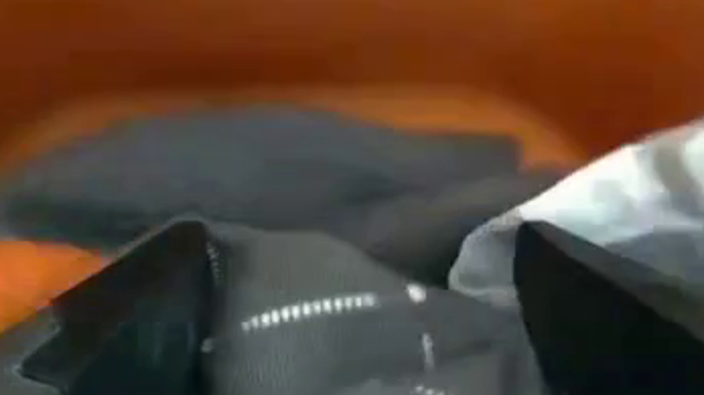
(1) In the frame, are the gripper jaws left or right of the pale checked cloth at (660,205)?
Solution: left
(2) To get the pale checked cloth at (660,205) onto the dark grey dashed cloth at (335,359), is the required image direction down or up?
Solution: down
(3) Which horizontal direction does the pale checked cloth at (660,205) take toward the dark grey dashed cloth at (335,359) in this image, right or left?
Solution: left
